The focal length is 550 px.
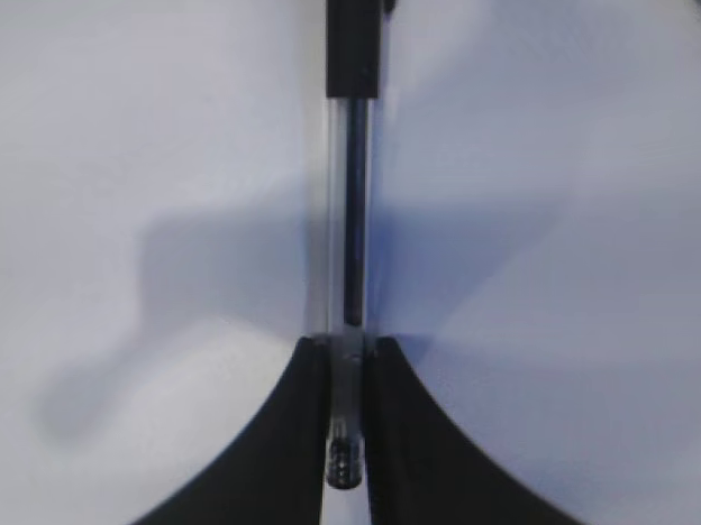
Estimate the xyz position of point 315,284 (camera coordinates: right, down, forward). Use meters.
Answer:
(-0.007, 0.005, 0.116)

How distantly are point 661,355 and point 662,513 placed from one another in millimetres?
38

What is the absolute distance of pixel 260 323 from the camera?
0.395 ft

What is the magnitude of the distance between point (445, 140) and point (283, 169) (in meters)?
0.03

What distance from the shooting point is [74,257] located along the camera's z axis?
119 mm

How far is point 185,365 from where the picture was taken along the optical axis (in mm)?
124

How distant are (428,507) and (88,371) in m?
0.09

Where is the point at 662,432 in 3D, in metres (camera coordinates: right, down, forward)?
(0.067, 0.037, 0.122)

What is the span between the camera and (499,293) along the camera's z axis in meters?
0.12

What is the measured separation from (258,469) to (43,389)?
80 mm

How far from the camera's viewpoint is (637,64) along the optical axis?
0.337ft

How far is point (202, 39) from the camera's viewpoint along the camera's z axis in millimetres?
106

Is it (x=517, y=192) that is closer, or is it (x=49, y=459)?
(x=517, y=192)

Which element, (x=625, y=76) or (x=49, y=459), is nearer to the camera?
(x=625, y=76)

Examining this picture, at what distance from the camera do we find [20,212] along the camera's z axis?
0.12m

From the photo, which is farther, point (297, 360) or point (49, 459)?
point (49, 459)

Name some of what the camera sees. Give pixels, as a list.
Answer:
- clear-barrelled black pen [353,159]

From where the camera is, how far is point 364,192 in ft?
0.35
